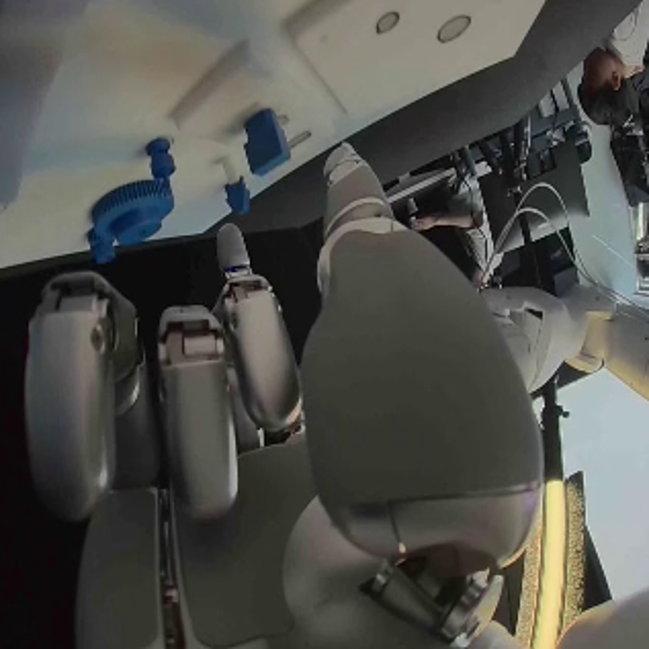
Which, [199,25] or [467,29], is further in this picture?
[467,29]

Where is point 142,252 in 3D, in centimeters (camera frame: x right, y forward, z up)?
(-24.4, 31.4, 7.1)

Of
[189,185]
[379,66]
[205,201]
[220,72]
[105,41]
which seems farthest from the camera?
[205,201]

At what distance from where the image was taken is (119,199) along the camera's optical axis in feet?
0.446

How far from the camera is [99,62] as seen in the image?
0.182ft

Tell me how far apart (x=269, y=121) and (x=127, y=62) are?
7.4 cm

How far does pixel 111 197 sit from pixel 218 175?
0.282ft

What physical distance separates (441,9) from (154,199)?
19.1 cm

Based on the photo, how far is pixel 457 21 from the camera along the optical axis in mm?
101

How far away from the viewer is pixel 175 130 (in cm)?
11.6

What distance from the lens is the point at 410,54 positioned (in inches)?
4.82

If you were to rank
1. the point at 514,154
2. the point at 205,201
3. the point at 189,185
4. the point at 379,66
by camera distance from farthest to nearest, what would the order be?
the point at 514,154 → the point at 205,201 → the point at 189,185 → the point at 379,66

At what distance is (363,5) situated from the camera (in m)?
0.079

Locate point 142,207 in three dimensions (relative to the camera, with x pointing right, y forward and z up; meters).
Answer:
(-0.122, 0.152, 0.060)

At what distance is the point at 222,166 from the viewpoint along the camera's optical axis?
185 millimetres

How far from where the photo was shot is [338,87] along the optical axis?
0.437ft

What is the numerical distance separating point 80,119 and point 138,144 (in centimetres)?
3.9

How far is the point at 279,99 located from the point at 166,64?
0.064 meters

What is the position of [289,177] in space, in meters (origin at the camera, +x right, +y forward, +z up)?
(-0.038, 0.284, 0.130)

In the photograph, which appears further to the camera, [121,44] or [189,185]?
[189,185]

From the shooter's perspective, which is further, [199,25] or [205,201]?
[205,201]

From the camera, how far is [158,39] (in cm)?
6.3

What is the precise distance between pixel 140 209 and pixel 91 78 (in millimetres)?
102
